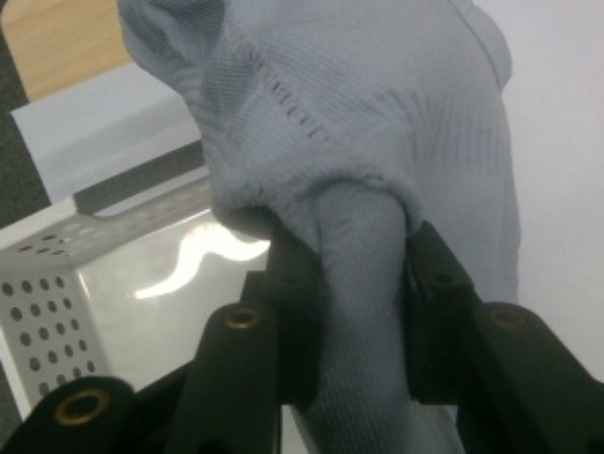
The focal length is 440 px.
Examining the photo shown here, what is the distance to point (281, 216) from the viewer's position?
0.093m

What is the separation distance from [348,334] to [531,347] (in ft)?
0.108

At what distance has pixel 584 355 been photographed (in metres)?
0.313

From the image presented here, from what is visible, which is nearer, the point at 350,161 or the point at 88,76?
the point at 350,161

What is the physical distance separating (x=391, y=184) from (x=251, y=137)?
1.22 inches

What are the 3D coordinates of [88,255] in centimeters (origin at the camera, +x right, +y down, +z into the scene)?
(-14.9, 2.0, 31.0)

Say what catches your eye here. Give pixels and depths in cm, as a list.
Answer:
- basket [43,284]: 28.2 cm
- cloth [354,131]: 9.1 cm

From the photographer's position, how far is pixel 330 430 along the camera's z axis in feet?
0.283

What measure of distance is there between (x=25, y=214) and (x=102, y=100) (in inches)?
32.66

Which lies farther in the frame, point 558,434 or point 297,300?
point 297,300

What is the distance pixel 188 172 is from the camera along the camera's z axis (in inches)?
9.90

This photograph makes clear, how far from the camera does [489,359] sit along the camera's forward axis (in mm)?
64

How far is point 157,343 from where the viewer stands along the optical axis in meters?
0.315

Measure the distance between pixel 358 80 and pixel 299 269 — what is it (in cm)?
4.2

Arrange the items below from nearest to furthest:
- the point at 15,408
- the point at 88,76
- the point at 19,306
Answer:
1. the point at 19,306
2. the point at 88,76
3. the point at 15,408

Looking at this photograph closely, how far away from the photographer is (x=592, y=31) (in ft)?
1.064

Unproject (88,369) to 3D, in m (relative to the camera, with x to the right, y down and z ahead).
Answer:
(-0.139, 0.093, 0.289)

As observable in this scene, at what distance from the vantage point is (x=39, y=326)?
263 millimetres
